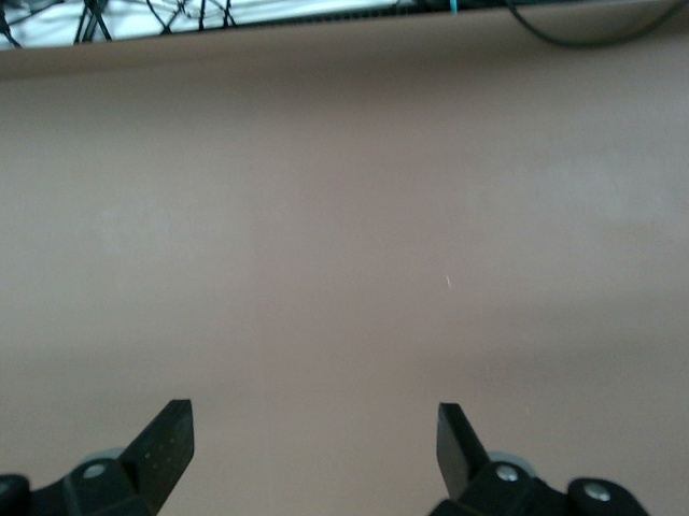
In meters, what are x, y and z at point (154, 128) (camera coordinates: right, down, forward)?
(-0.261, -0.178, 0.559)

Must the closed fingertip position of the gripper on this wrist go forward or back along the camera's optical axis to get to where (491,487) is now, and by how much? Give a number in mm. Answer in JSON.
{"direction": "back", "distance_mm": 65}

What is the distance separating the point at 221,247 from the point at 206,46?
27.1 centimetres

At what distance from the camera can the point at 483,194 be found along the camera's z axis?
1.801 feet

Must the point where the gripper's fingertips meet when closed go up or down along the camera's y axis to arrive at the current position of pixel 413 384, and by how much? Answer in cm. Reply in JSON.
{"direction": "down", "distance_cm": 10.7}

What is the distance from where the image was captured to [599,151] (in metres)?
0.544

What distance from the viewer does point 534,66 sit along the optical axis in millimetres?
545

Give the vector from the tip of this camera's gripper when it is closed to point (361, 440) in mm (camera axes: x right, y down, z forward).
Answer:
(30, 184, 395)

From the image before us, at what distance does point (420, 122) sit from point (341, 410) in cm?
39.9

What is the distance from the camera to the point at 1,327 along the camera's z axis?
0.570m

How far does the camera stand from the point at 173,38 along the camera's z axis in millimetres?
556

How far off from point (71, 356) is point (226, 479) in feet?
0.894

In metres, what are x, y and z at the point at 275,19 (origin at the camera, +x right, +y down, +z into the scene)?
(-0.097, -0.322, 0.554)

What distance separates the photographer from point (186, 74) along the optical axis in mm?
557

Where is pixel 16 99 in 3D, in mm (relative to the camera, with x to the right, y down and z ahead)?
(-451, -219, 564)

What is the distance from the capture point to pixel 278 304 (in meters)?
0.559

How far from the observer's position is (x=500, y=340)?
1.809ft

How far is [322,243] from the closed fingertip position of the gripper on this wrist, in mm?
401

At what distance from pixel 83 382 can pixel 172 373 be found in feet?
0.414

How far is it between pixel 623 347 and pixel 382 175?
393mm

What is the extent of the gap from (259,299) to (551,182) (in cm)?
41.7

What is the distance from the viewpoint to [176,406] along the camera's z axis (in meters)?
0.142
